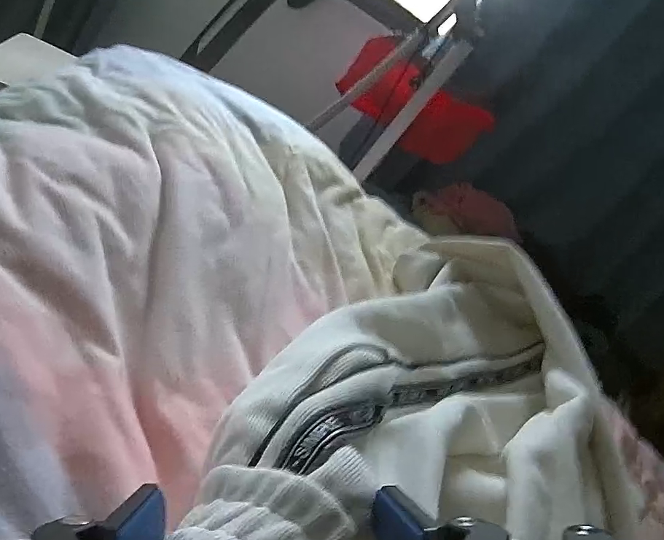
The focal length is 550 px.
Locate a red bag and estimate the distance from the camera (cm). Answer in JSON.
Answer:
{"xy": [447, 128], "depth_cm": 126.1}

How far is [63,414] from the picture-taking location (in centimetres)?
17.6

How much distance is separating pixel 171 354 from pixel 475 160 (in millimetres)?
1504

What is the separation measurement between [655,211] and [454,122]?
2.763 feet

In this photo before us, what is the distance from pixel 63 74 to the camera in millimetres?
420

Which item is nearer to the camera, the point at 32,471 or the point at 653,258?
the point at 32,471

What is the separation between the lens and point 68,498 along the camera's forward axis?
0.498ft

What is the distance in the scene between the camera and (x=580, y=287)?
1.631 meters

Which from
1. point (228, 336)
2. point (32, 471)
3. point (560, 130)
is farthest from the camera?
point (560, 130)

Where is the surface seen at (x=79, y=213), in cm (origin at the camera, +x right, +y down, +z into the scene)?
(-13.0, -3.3, 26.2)

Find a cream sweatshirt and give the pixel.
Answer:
(477, 411)

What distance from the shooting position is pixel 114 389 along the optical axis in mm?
203

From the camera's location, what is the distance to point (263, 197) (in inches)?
16.31

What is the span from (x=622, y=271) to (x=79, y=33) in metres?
1.919

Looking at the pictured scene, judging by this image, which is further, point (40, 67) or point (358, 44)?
point (358, 44)

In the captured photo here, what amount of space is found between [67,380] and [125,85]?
325 mm

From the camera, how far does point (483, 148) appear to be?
1587 mm

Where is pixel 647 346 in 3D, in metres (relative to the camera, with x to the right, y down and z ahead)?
(1.151, 0.226, 1.725)

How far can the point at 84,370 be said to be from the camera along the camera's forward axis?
199 mm
